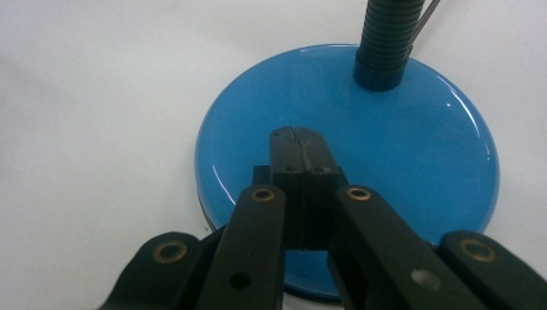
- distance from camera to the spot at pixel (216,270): 5 cm
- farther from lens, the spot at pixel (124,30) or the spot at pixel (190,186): the spot at pixel (124,30)
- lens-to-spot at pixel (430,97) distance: 13 cm
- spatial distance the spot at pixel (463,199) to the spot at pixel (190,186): 12 cm
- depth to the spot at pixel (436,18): 21 cm
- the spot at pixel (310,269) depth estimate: 9 cm
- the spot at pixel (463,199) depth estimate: 11 cm
